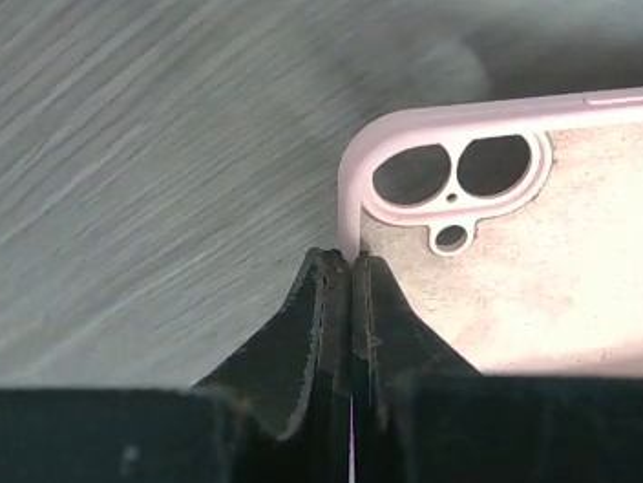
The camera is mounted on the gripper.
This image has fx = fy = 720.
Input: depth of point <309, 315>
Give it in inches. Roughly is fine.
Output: The camera is 4in from point <309, 315>.
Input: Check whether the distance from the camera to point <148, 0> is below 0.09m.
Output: nope
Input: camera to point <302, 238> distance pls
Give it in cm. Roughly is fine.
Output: Close to 20cm.
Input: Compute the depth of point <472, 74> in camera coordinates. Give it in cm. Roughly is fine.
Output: Somewhere near 17cm.
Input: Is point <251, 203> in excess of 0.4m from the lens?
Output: nope
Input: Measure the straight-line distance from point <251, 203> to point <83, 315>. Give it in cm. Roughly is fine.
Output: The distance is about 7cm.
